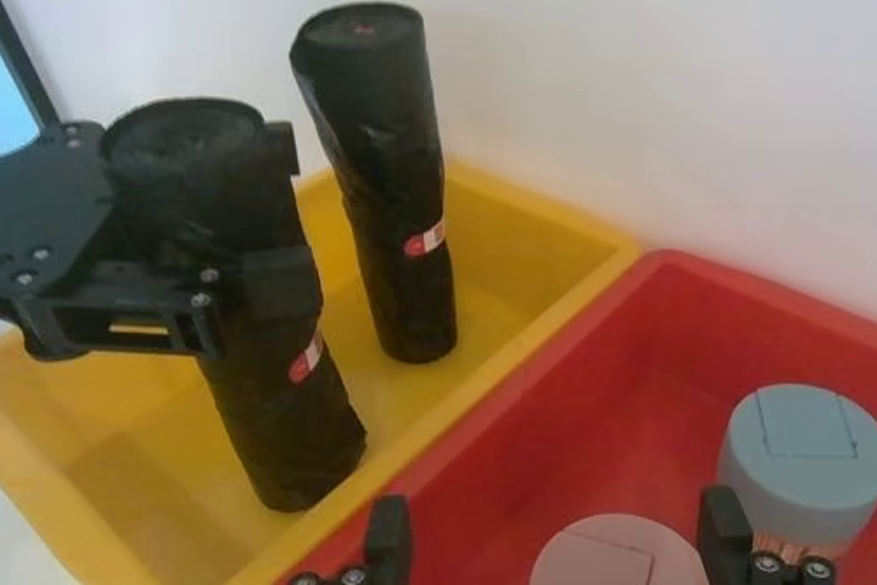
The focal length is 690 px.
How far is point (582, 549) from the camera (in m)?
0.19
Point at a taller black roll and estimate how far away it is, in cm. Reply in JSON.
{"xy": [359, 58], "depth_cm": 24.4}
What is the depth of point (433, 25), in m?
0.34
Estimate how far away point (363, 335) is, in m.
0.37
